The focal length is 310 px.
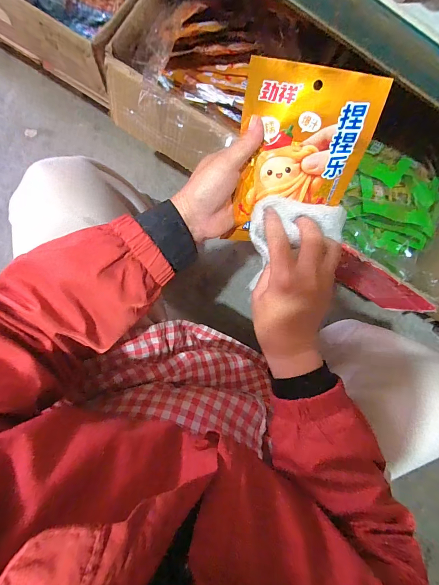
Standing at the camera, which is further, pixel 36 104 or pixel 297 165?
pixel 36 104

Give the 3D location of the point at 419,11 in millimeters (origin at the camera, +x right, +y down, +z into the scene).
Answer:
(191, -268, 300)

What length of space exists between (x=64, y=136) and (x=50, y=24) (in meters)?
0.305

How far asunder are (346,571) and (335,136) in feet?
1.097

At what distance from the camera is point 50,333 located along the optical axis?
25.7 cm

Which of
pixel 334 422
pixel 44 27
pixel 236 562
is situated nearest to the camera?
pixel 236 562

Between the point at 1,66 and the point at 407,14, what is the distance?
0.826 metres

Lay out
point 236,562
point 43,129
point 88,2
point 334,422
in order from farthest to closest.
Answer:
point 43,129
point 88,2
point 334,422
point 236,562

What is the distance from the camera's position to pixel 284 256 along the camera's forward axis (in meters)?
0.284

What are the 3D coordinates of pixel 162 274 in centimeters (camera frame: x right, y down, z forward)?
(-5.5, -1.8, 30.3)

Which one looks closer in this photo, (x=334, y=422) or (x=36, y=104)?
(x=334, y=422)

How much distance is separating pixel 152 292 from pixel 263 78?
0.214 metres

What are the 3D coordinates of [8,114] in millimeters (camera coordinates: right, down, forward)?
(-477, -402, 709)

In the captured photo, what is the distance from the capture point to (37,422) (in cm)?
19.6

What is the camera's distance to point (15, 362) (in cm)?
23.0

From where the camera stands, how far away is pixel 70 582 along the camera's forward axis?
0.108 meters

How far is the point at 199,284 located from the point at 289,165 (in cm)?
48.5

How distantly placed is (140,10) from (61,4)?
169 millimetres

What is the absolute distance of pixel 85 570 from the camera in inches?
4.45

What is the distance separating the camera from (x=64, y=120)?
0.723m

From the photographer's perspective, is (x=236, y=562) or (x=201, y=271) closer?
(x=236, y=562)

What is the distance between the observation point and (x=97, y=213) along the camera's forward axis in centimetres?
31.7

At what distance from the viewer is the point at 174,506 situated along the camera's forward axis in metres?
0.169
